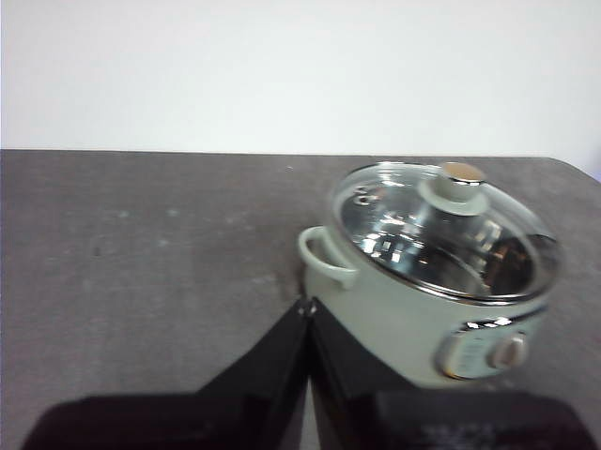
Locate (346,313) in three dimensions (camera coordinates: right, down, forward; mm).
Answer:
(37, 85, 408)

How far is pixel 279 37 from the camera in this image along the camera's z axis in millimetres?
725

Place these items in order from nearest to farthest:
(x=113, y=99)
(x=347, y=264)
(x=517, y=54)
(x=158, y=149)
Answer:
(x=347, y=264) < (x=113, y=99) < (x=158, y=149) < (x=517, y=54)

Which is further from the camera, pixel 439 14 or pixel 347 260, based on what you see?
pixel 439 14

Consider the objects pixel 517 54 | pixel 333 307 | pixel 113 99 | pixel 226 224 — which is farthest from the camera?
pixel 517 54

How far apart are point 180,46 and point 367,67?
1.114ft

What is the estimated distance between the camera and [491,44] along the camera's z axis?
2.835 ft

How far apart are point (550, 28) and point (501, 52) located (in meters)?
0.114

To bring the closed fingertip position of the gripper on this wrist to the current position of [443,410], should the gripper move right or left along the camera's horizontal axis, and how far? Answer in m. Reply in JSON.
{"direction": "right", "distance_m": 0.017}

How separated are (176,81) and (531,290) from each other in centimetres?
61.1

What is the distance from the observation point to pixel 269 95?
0.780 m

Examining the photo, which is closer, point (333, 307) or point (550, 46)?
point (333, 307)

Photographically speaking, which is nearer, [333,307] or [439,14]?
[333,307]

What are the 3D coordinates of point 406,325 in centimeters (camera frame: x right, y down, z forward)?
(8.6, 8.8, 37.4)

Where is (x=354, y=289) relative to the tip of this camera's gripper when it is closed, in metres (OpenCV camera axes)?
(0.043, 0.032, 0.258)

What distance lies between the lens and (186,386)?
15.53 inches

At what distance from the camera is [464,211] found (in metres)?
0.408

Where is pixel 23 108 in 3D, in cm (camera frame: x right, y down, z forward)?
(-44.2, -18.3, 66.4)

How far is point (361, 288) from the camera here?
385 millimetres

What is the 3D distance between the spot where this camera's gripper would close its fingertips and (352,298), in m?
0.270

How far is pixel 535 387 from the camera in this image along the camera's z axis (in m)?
0.466

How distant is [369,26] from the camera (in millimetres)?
763

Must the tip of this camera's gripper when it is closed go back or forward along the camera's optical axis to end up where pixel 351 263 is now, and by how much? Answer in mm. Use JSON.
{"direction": "forward", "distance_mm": 253}

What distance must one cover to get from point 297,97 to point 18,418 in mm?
643

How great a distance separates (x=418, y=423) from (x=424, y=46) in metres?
0.878

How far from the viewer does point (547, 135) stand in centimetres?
108.0

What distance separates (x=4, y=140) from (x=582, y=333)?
891 mm
